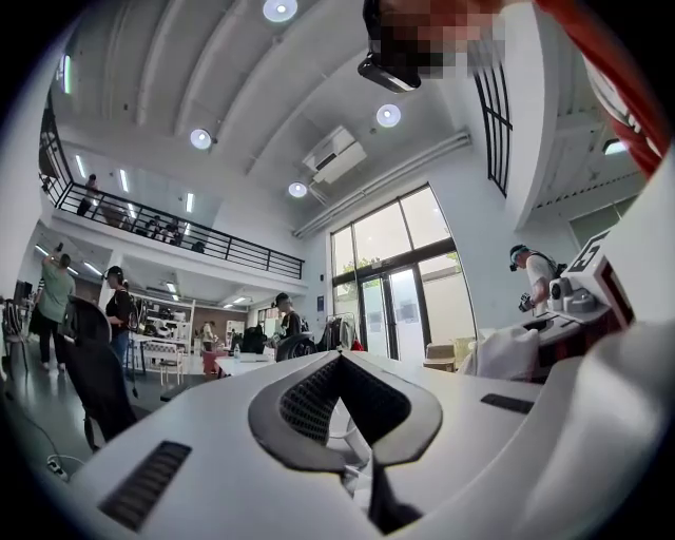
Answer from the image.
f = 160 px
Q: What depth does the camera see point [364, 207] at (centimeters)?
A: 439.7 centimeters
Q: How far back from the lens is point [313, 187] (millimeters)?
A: 4799 millimeters
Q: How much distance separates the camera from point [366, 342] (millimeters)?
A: 4010 millimeters
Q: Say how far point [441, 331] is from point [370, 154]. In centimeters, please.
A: 507.7 centimeters
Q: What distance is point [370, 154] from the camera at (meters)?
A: 4.065 meters
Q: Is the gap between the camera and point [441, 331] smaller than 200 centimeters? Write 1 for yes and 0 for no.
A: 0
